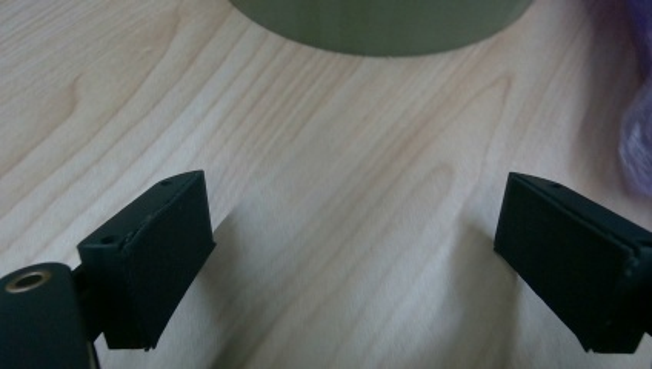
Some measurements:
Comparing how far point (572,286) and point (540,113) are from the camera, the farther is point (540,113).
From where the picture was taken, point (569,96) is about 0.123 m away.
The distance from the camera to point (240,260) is 0.097 m.
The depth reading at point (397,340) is 0.088 m.
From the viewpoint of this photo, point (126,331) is 0.062 m away.
